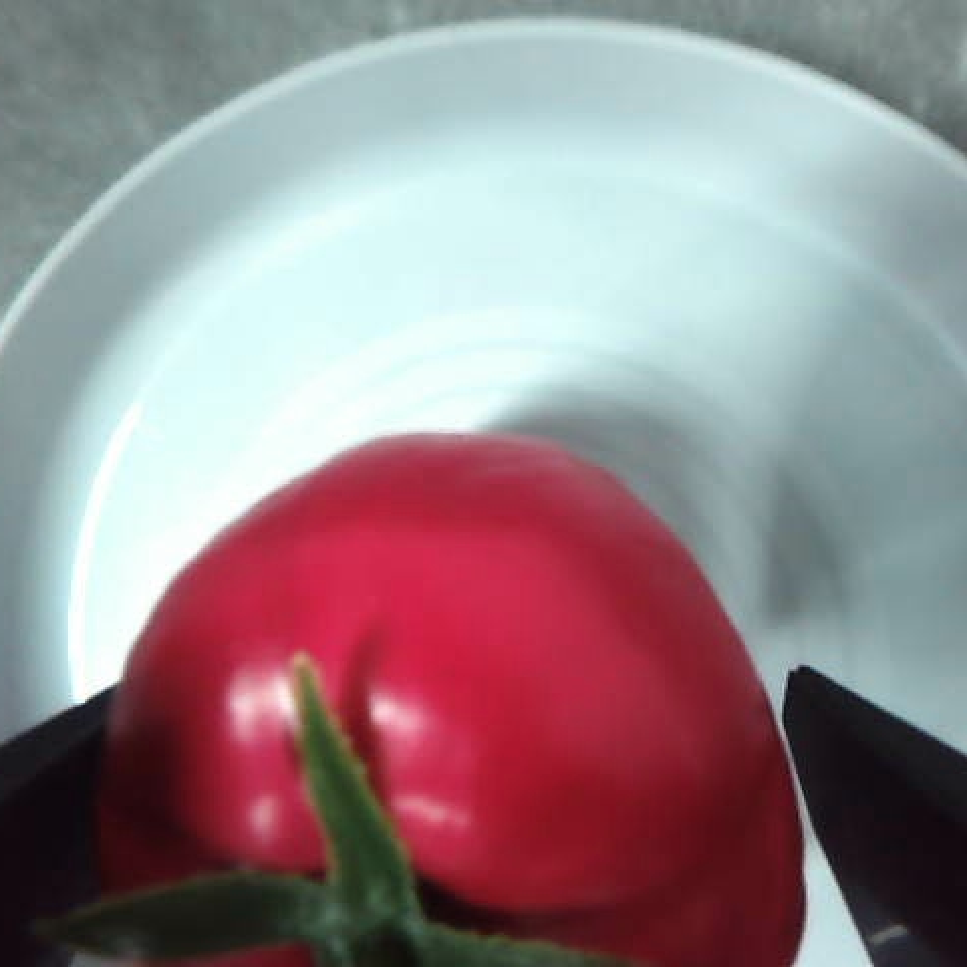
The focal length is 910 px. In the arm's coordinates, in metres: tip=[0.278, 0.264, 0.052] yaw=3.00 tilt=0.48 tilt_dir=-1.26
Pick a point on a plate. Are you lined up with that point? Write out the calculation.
Plate: pixel (11, 504)
Where the gripper would land: (478, 699)
Offset right in the picture ≈ -0.082 m
Offset up in the picture ≈ 0.027 m
Picture right, in the arm's axes = (cos(yaw), sin(yaw)) = (cos(3.00), sin(3.00)) = (-0.990, 0.141)
Picture up, in the arm's axes = (-sin(yaw), cos(yaw)) = (-0.141, -0.990)
Move = offset right · picture right + offset up · picture up = -0.082 · (-0.990, 0.141) + 0.027 · (-0.141, -0.990) = (0.077, -0.038) m
New position = tip + move = (0.278, 0.264) + (0.077, -0.038) = (0.355, 0.226) m
Length of the move = √(0.077² + (-0.038)²) = 0.086 m
Lined up (within 0.02 m)? 0.086 ≥ 0.02, so no
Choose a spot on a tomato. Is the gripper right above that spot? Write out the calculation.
Tomato: pixel (456, 665)
Where the gripper would land: (478, 699)
Offset right in the picture ≈ 0.007 m (measured parallel to the ground, though from here the point appears left of the landing spot)
Offset up in the picture ≈ 0.011 m
Picture right, in the arm's axes = (cos(yaw), sin(yaw)) = (cos(3.00), sin(3.00)) = (-0.990, 0.141)
Picture up, in the arm's axes = (-sin(yaw), cos(yaw)) = (-0.141, -0.990)
Move = offset right · picture right + offset up · picture up = 0.007 · (-0.990, 0.141) + 0.011 · (-0.141, -0.990) = (-0.008, -0.010) m
New position = tip + move = (0.278, 0.264) + (-0.008, -0.010) = (0.270, 0.254) m
Length of the move = √((-0.008)² + (-0.010)²) = 0.013 m
Lined up (within 0.02 m)? 0.013 < 0.02, so yes
